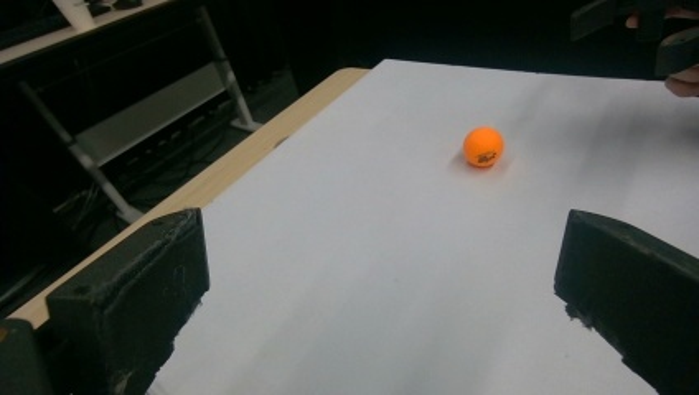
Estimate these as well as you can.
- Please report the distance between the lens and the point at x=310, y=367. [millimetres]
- 250 millimetres
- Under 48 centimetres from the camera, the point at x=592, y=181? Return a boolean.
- true
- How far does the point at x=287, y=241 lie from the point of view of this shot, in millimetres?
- 345 millimetres
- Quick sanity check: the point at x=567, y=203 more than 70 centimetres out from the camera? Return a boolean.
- false
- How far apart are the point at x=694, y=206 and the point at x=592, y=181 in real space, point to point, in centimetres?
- 7.2 centimetres
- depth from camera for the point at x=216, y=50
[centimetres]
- 164.6 centimetres
